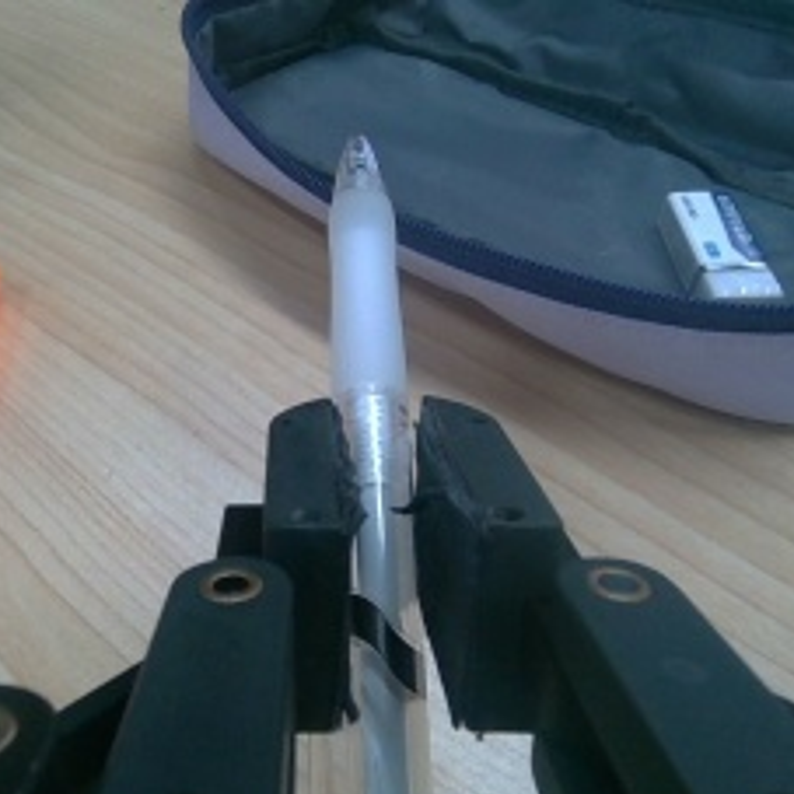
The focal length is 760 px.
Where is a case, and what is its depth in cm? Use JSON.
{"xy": [547, 113], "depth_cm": 25.9}
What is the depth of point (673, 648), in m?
0.061
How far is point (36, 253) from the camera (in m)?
0.239
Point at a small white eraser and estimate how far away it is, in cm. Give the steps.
Pixel: (725, 271)
Endpoints: (676, 269), (751, 232)
Apparent span = √((751 - 676)² + (269 - 232)²) = 84 px
Real span ≈ 2.1 cm
Depth = focal length · real span / apparent span = 760 · 2.1 / 84 = 19.0 cm
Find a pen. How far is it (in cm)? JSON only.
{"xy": [369, 358], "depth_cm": 9.6}
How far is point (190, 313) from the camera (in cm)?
21.8
